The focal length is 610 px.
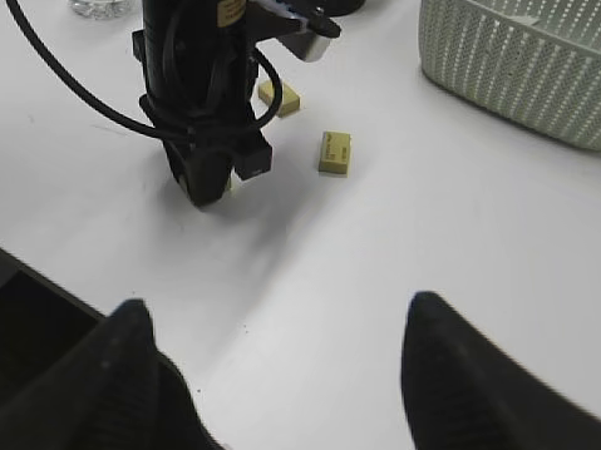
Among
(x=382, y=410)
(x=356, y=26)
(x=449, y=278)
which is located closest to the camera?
(x=382, y=410)

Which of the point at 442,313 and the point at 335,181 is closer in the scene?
the point at 442,313

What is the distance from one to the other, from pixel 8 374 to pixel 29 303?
0.142 meters

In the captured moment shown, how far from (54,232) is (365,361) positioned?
0.725ft

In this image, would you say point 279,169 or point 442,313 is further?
point 279,169

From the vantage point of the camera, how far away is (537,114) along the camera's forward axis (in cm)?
47.1

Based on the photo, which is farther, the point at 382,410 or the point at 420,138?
the point at 420,138

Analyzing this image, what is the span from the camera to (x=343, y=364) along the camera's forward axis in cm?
36.3

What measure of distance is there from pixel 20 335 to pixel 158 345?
931 millimetres

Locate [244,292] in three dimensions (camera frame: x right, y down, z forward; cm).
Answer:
(-3.6, 4.3, 38.9)

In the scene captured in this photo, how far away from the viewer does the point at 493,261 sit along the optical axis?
41.2cm

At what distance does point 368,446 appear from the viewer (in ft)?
1.100

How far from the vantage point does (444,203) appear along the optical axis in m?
0.440

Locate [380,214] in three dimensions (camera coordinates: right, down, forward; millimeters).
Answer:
(56, -7, 431)

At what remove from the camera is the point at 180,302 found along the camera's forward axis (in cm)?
38.2

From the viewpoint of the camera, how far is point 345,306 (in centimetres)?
38.6

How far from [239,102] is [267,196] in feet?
0.312

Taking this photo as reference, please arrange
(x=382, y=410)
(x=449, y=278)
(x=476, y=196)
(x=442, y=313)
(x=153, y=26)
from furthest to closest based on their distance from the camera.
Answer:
(x=476, y=196)
(x=449, y=278)
(x=382, y=410)
(x=153, y=26)
(x=442, y=313)

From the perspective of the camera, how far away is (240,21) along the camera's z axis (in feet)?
1.063

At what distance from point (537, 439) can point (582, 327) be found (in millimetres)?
345

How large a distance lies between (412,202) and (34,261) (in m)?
0.258

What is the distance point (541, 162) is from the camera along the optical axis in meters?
0.470

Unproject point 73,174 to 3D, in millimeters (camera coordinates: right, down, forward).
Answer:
(-163, -36, 440)
